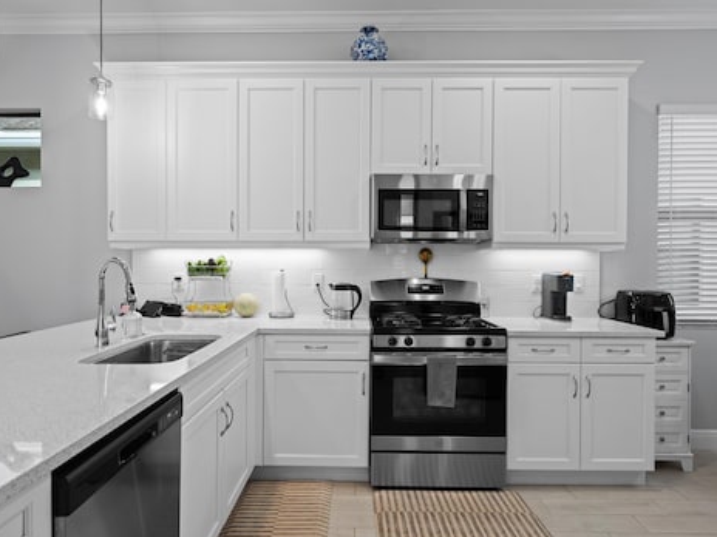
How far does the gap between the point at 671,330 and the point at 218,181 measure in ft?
9.71

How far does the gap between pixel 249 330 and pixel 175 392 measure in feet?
3.88

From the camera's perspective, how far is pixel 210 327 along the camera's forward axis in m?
3.11

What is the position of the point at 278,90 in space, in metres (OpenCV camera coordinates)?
(-0.50, -1.12, 3.47)

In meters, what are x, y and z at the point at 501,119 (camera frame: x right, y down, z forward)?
(0.89, -0.93, 3.45)

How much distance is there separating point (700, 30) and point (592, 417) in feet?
8.99

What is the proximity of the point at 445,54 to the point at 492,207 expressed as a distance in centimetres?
116

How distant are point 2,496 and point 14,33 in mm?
3913

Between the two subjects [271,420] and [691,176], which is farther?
[691,176]

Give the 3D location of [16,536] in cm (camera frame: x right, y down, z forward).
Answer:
(-63, 49, 101)

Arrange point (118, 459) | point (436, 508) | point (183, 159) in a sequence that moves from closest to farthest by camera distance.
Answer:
point (118, 459), point (436, 508), point (183, 159)

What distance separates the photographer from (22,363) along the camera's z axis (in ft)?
6.31

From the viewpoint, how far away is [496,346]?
10.3 feet

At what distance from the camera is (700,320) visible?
384cm

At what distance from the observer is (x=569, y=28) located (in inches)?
149

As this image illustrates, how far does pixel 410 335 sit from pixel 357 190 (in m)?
0.98

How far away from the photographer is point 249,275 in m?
3.81

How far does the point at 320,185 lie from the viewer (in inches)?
137

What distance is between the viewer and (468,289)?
3.75m

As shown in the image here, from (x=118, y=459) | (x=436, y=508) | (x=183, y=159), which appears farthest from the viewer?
(x=183, y=159)

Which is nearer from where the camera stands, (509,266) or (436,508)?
(436,508)

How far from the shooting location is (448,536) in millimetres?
2647
